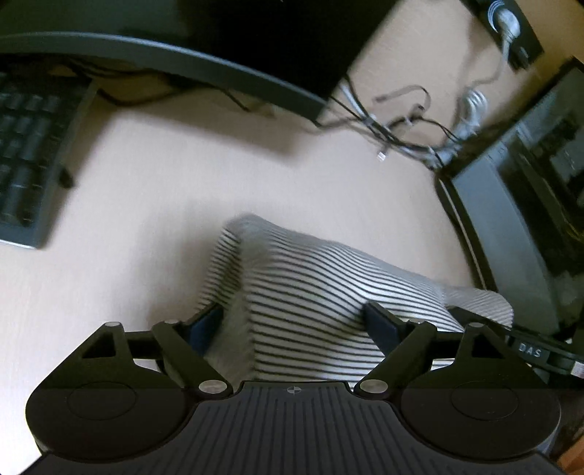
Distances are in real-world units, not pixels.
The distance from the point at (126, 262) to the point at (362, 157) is 333 mm.
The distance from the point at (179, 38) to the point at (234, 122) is 155 mm.
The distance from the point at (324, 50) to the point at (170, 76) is 210 mm.
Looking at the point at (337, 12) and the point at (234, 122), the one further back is the point at (234, 122).
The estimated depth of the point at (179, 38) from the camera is 118 mm.
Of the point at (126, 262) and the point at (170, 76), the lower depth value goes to the point at (126, 262).
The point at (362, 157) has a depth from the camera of 375 mm.
